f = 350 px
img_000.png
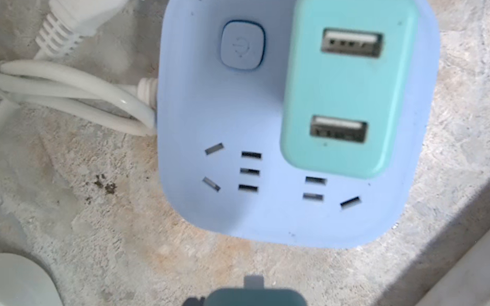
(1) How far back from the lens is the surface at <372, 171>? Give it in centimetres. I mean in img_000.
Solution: about 8.1 centimeters
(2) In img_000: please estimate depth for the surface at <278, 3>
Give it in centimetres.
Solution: about 11.3 centimeters
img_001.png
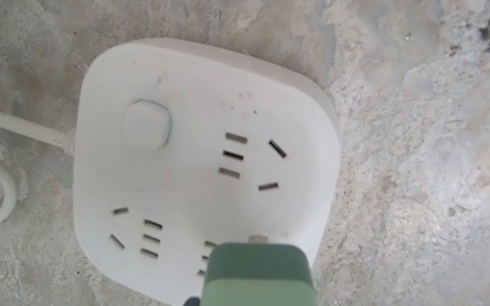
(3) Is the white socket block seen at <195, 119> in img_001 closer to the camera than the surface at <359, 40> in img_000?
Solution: no
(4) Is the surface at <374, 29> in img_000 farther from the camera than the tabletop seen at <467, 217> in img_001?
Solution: no
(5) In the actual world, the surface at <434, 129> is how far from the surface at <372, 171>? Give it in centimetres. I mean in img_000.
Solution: about 9.2 centimeters
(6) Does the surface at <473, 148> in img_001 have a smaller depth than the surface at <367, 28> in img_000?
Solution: no
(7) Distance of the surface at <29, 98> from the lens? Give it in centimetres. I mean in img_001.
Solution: about 16.8 centimeters
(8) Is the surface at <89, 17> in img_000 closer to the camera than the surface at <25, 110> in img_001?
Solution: yes
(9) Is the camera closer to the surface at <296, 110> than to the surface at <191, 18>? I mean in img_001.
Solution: yes
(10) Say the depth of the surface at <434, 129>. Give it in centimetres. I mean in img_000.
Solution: about 15.5 centimeters
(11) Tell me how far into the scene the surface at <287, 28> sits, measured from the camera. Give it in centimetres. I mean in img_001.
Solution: about 13.1 centimeters
